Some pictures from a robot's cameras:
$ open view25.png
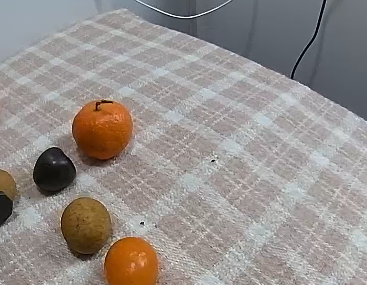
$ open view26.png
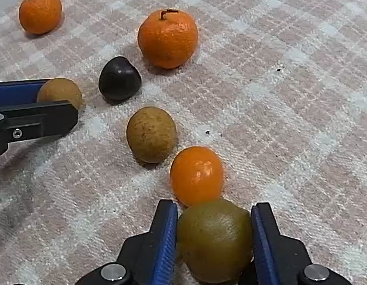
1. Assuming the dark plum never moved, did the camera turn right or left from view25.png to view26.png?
left
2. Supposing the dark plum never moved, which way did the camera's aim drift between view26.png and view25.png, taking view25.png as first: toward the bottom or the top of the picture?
the bottom
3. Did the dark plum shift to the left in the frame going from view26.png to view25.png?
yes
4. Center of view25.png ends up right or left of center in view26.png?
right
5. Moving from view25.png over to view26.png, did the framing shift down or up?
down
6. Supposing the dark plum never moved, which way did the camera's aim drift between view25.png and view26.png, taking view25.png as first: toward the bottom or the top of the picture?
the bottom
